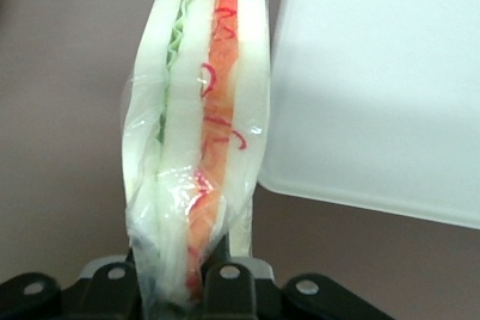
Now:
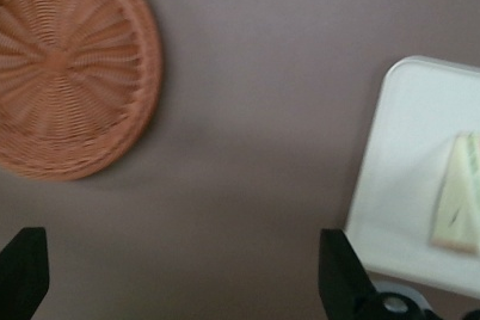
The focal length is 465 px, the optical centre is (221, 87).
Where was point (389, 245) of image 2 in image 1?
[306, 163]
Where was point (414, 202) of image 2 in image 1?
[336, 107]
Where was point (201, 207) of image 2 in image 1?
[65, 129]
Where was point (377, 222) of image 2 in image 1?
[291, 136]
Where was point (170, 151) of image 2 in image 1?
[15, 58]
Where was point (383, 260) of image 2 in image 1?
[299, 182]
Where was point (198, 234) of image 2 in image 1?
[66, 165]
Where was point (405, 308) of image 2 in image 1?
on the gripper
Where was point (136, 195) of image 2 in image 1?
out of view
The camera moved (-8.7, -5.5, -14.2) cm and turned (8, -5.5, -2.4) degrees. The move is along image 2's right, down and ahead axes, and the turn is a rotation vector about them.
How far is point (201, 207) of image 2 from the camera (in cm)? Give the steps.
In image 1: (65, 129)
Lens distortion: small
Without the rotation = (65, 129) rotated by (-8, 5.5, 2.4) degrees = (108, 188)
Parallax in x = 108 - 201 = -93 px
Pixels from centre = 108 - 221 = -113 px
Depth = (focal length * move right - pixels from centre * move ahead) / parallax = (465 * (-8.7) - (-113) * (-14.2)) / (-93) = (-4045.5 - 1604.6) / (-93) = -5650.1 / (-93) = 60.8 cm
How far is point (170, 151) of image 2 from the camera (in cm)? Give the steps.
In image 1: (15, 58)
Lens distortion: small
Without the rotation = (15, 58) rotated by (-8, 5.5, 2.4) degrees = (66, 116)
Parallax in x = 66 - 170 = -104 px
Pixels from centre = 66 - 221 = -155 px
Depth = (focal length * move right - pixels from centre * move ahead) / parallax = (465 * (-8.7) - (-155) * (-14.2)) / (-104) = (-4045.5 - 2201) / (-104) = -6246.5 / (-104) = 60.1 cm
